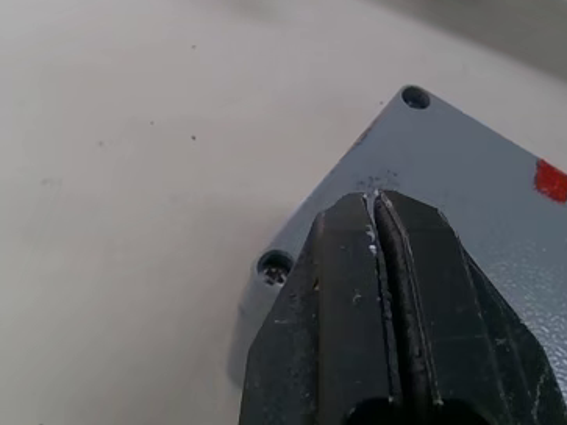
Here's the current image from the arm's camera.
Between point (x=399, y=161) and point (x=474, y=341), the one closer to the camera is point (x=474, y=341).
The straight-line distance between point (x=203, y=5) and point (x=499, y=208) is 5 inches.
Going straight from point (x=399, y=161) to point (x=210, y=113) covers 3 inches.
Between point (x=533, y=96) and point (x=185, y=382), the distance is 7 inches.
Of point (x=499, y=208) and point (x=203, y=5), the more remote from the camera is point (x=203, y=5).
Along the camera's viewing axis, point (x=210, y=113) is 8 inches out.
